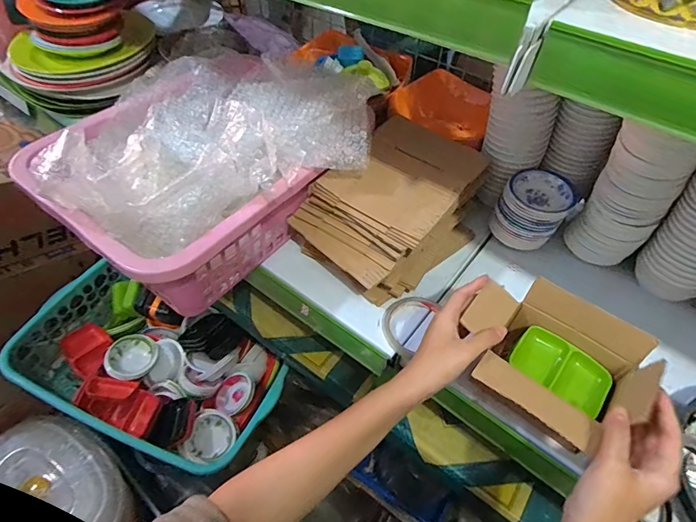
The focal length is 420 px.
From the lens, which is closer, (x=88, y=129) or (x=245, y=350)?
(x=88, y=129)

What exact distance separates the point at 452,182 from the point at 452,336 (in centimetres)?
22.9

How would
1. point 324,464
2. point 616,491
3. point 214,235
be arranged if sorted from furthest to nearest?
point 214,235
point 324,464
point 616,491

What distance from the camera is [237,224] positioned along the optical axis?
47.5 cm

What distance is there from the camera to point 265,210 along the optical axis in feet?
1.64

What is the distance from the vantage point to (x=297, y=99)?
0.55 m

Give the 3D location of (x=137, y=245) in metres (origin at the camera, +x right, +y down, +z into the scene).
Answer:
(-0.231, -0.017, 0.461)

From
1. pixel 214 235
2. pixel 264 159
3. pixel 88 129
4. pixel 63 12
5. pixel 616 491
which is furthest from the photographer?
pixel 63 12

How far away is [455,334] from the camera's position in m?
0.43

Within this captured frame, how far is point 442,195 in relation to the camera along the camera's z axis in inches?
21.58

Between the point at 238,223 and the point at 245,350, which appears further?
the point at 245,350

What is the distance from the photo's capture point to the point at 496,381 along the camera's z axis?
0.42m

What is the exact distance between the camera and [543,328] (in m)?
0.49

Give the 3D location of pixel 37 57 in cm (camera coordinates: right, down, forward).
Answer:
(-55.2, -36.2, 74.3)

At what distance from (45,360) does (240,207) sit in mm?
664

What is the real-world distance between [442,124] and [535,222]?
0.26m

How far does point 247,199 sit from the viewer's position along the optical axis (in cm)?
48.3

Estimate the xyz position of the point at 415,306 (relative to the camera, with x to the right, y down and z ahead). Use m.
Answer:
(0.091, 0.062, 0.572)

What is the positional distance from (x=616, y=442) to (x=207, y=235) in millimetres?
435

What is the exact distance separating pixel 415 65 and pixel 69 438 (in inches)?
38.93

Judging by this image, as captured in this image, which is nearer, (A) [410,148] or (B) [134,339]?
(A) [410,148]

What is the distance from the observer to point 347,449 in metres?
0.41

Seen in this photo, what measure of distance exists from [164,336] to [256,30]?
649 millimetres
